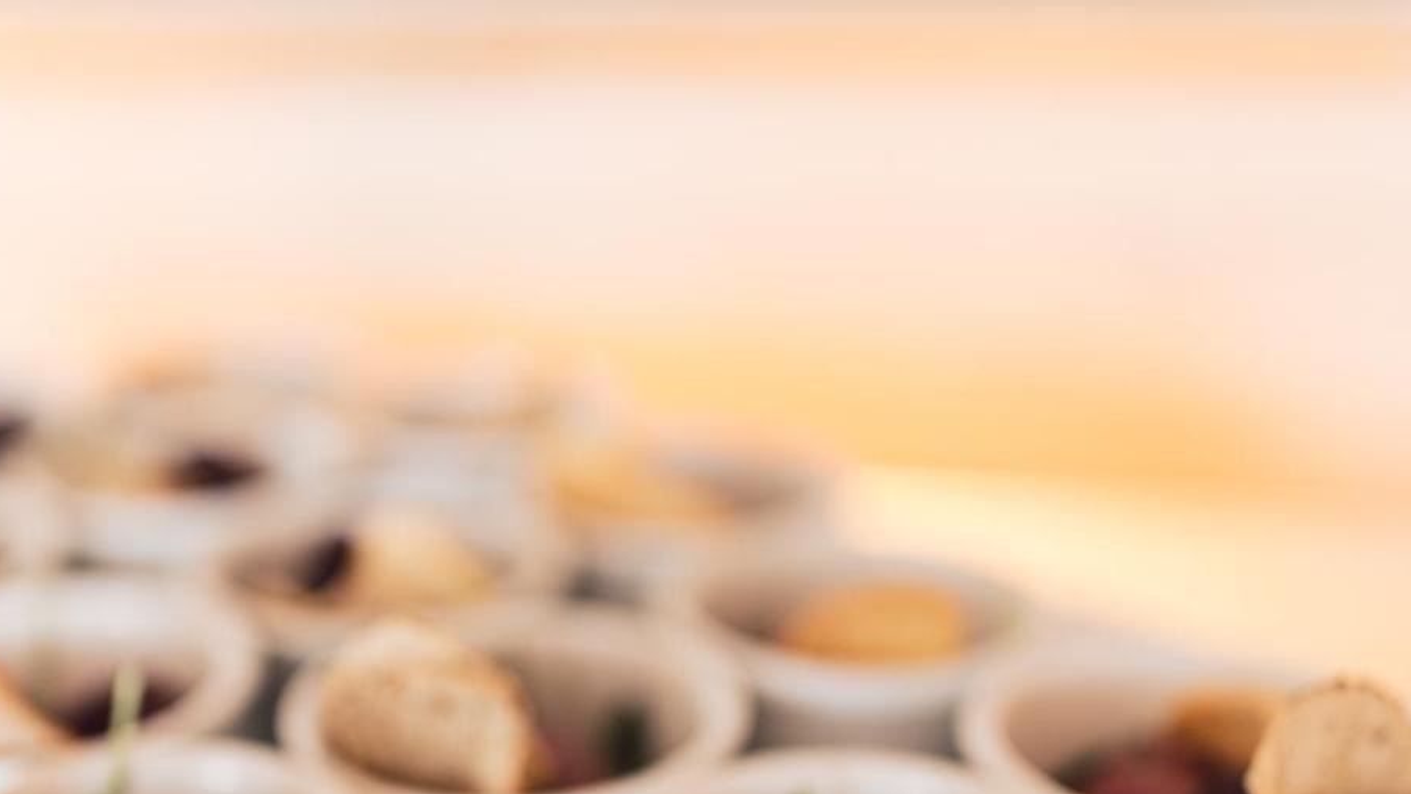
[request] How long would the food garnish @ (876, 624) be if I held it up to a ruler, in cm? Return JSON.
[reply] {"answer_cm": 3.3}
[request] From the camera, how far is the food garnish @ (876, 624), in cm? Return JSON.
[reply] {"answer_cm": 42.0}
